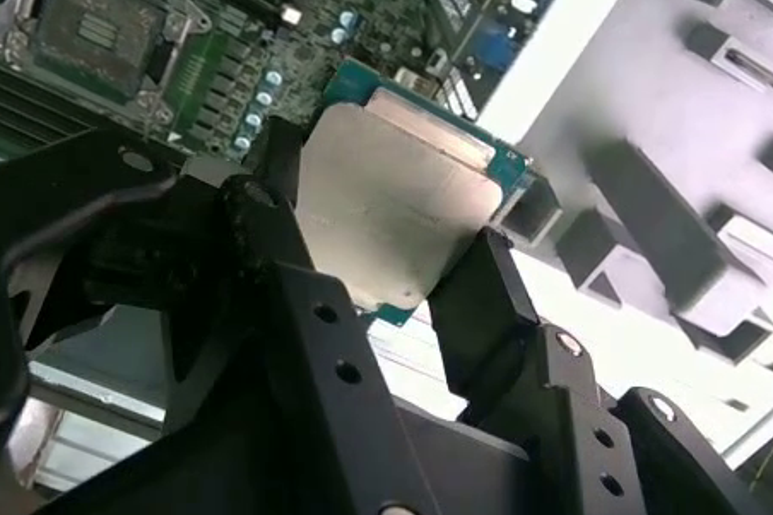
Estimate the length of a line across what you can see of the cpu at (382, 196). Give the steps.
Physical size ≈ 4.1 cm
Edge pixels: (302, 150), (466, 245)
Apparent size = √((466 − 302)² + (245 − 150)²) = 190 px
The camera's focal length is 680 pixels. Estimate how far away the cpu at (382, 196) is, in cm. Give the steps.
Distance from the camera = focal length × physical size / apparent size = 680 × 4.1 / 190 = 14.7 cm
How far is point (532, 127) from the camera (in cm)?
38.9
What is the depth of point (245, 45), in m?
0.351
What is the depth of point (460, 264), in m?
0.149
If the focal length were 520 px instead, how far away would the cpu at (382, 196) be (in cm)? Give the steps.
Distance from the camera = focal length × physical size / apparent size = 520 × 4.1 / 190 = 11.2 cm
